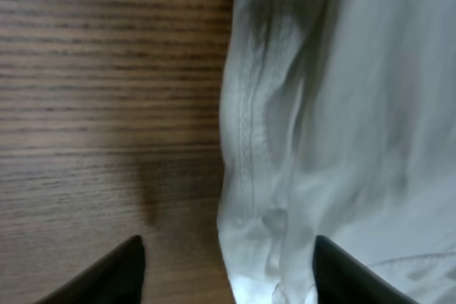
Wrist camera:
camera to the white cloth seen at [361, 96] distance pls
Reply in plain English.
It's 8.2 cm away.

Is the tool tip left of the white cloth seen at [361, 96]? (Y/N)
Y

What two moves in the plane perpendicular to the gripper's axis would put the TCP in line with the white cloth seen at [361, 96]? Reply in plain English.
Move 4.0 cm to the right and 5.1 cm up.

